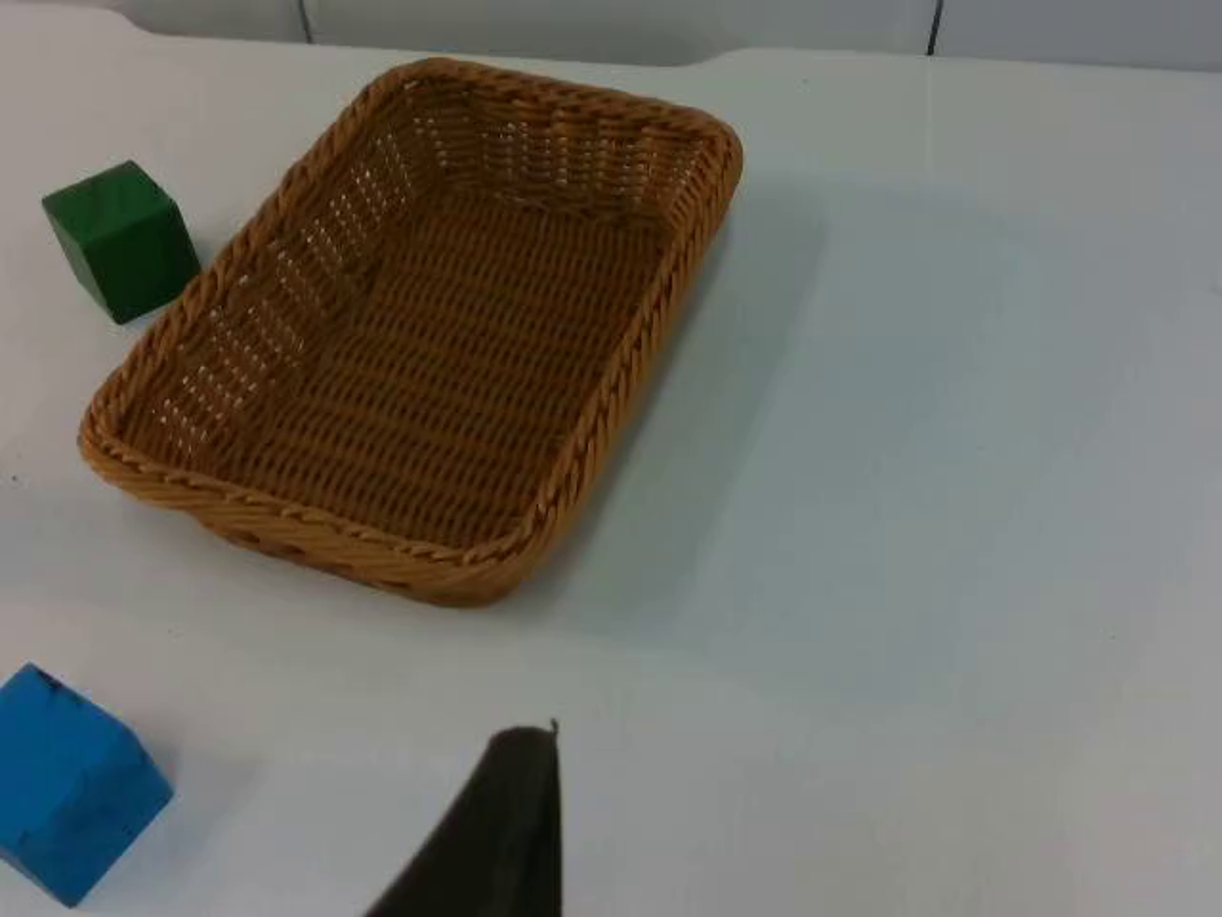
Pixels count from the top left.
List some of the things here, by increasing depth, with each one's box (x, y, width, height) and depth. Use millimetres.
blue cube: [0, 665, 172, 241]; 369 mm
brown wicker basket: [80, 59, 663, 545]; 537 mm
green cube: [42, 160, 158, 163]; 544 mm

